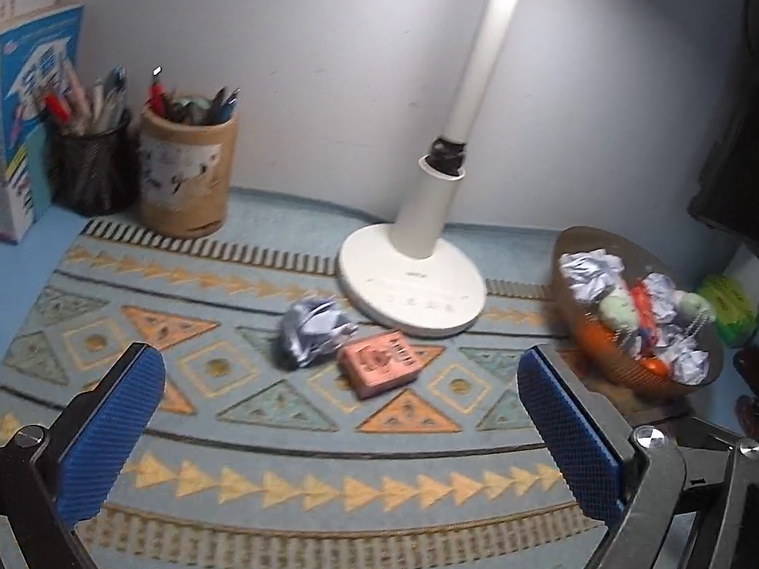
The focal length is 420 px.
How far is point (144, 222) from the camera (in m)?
0.405
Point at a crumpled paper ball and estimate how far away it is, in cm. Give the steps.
Pixel: (310, 331)
Edge pixels: (287, 311), (332, 355)
Size in pixels = √((332 − 287)² + (355 − 311)²) = 63 px
Physical size ≈ 4.9 cm
Depth = focal length × physical size / size in pixels = 420 × 4.9 / 63 = 32.7 cm
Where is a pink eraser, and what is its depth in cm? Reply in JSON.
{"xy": [381, 362], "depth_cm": 31.4}
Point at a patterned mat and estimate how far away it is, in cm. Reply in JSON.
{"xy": [275, 488], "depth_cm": 23.0}
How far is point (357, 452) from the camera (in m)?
0.265
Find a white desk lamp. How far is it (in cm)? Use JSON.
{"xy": [412, 296], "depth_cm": 39.3}
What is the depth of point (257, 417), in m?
0.272
